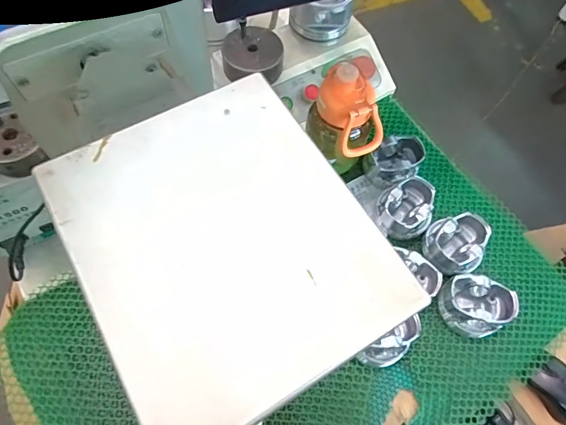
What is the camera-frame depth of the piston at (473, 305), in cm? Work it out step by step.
Opposite edges: (437, 305), (519, 305)
Real size parallel to the image plane ~ 10.7 cm
Size in the image = 519 - 437 = 82 px
Focal length ~ 400 px
Depth = focal length * real size / size in the image = 400 * 10.7 / 82 = 52.2 cm
